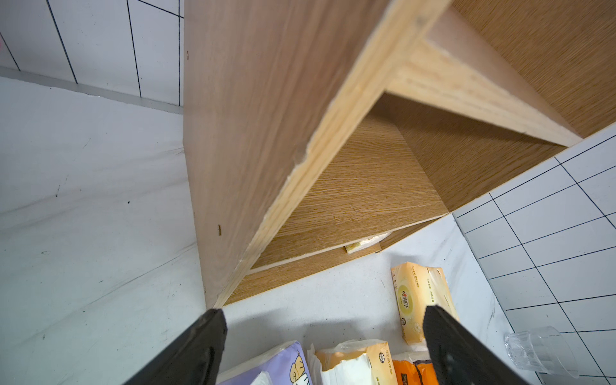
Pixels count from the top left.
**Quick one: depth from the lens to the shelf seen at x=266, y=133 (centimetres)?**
7.4 cm

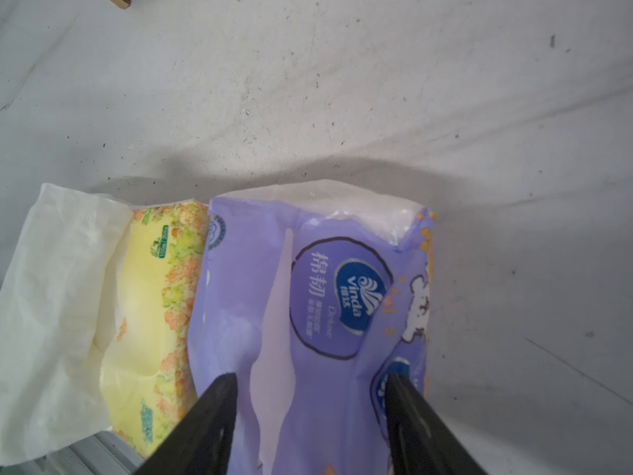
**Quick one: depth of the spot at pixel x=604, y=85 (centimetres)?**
10.5 cm

